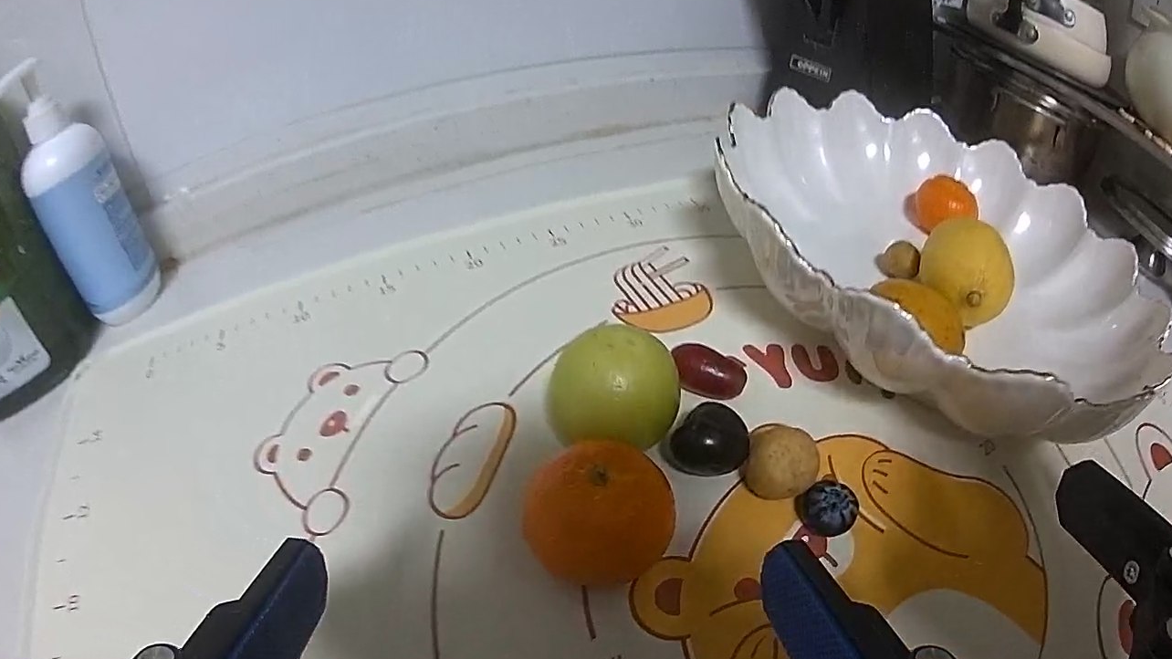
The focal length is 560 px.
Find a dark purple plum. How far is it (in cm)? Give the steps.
Pixel: (708, 441)
Edges: (696, 475), (725, 405)
Apparent span = sqrt((725 - 696)^2 + (475 - 405)^2) = 76 px
Physical span ≈ 2.7 cm
Distance from the camera = focal length * physical span / apparent span = 560 * 2.7 / 76 = 19.9 cm
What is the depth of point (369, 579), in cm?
18.1
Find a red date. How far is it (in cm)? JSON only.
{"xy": [708, 369], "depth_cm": 21.8}
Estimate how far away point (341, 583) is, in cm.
17.9
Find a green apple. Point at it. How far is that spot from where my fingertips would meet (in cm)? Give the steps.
Where the fingertips would meet: at (540, 533), depth ≈ 13.1 cm
Green apple: at (612, 386), depth ≈ 18.4 cm
Forward = object depth - fingertip depth = 18.4 - 13.1 = 5.3 cm
Right of the fingertips ≈ 2.4 cm
Down from the fingertips ≈ -3.5 cm
Distance = sqrt(forward^2 + right^2 + down^2) = sqrt(5.3^2 + 2.4^2 + (-3.5)^2) = 6.8 cm
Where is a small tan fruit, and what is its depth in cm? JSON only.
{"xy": [902, 257], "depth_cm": 24.9}
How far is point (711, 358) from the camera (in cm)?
22.0
